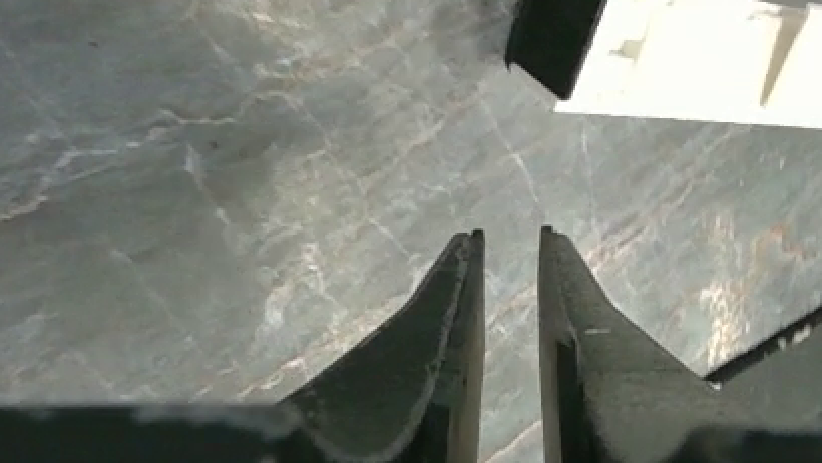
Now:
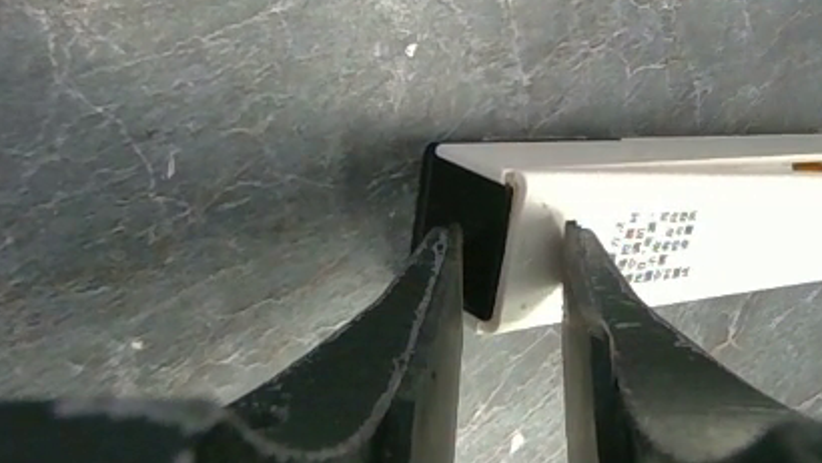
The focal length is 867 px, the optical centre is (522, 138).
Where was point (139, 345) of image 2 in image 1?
out of view
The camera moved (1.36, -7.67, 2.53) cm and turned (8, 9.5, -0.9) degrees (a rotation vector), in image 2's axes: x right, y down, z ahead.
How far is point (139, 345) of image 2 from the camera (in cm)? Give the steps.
Same point in image 1: out of view, so can't triangulate
Estimated depth: about 12.8 cm
